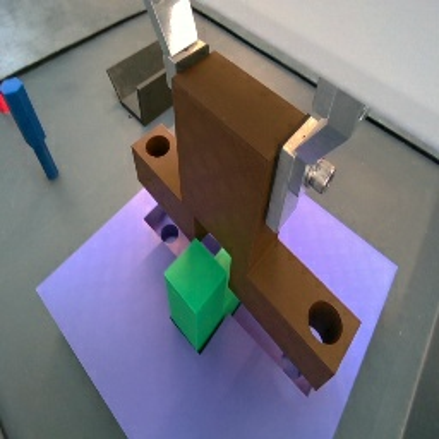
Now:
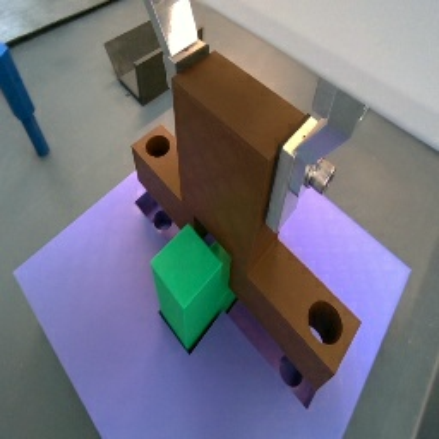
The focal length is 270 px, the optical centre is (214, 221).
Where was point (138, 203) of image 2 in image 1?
[146, 219]
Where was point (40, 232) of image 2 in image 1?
[54, 251]
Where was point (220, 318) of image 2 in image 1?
[226, 320]
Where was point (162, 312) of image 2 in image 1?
[172, 318]
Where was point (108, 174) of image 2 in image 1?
[115, 192]
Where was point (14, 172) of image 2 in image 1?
[26, 196]
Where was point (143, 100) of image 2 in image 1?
[144, 120]
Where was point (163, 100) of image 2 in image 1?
[165, 118]
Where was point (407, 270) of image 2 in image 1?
[394, 267]
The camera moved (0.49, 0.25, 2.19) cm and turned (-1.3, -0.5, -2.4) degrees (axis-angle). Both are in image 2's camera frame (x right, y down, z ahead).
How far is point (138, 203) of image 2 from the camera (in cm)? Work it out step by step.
Match in image 1: (146, 219)
Lens distortion: small
Without the rotation = (146, 219) rotated by (1.3, 0.5, 2.4) degrees = (149, 210)
Shift in x = 149 − 138 = 11 px
Pixels from centre = 149 − 214 = -65 px
Depth = (focal length × move right − pixels from centre × move ahead) ÷ shift = (270 × 0.49 − (-65) × 2.19) ÷ 11 = (132.3 − (-142.35)) ÷ 11 = 274.65 ÷ 11 = 25.0 cm
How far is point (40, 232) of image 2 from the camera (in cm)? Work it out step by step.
Match in image 1: (54, 251)
Lens distortion: small, but non-square pixels can throw off triangulation
Depth by eye ≈ 28.5 cm
